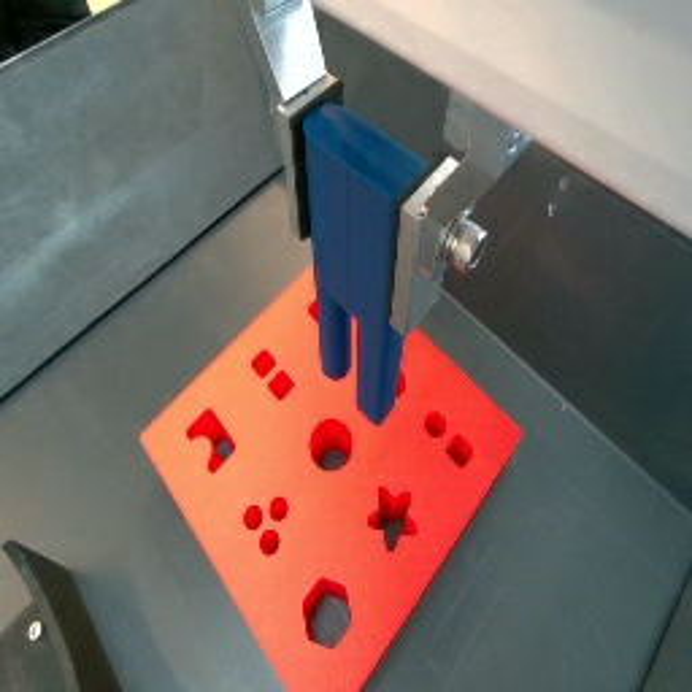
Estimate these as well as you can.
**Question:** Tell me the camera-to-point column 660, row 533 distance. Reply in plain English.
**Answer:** Approximately 36cm.

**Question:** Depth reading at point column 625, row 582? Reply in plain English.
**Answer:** Somewhere near 34cm.

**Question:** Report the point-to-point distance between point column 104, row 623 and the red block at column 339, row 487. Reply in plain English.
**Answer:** It's about 21cm.

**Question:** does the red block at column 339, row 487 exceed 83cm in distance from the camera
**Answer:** Nope.

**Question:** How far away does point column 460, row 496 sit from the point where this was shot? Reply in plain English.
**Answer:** I'd say 33cm.

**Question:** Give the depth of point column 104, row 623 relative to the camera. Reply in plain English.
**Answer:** 35cm, roughly.

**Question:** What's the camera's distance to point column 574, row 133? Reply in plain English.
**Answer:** Roughly 7cm from the viewpoint.

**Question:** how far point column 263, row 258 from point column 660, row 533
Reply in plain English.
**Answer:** It's about 44cm.

